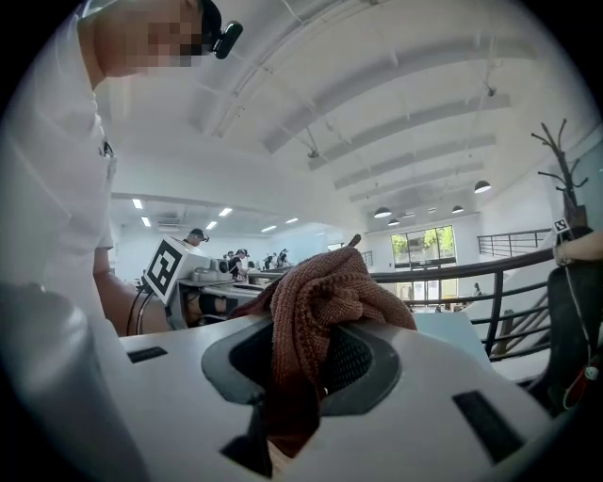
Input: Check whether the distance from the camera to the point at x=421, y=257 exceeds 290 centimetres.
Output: yes
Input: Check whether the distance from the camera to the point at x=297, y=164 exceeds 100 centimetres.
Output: yes
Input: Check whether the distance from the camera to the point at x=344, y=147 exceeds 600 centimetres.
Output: no
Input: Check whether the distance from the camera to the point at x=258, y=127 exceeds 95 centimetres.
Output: yes
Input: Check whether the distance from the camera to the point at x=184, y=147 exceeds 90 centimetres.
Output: yes
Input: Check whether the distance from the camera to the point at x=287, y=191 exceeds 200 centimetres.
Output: yes
